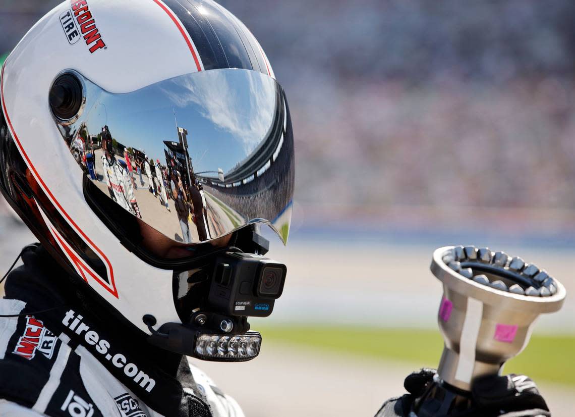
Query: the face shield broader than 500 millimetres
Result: no
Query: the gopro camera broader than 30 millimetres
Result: yes
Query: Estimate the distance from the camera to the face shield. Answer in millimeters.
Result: Maybe 955 millimetres.
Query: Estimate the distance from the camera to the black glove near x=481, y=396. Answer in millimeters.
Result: The depth is 847 millimetres.
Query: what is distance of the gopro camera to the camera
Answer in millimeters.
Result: 958 millimetres, roughly.
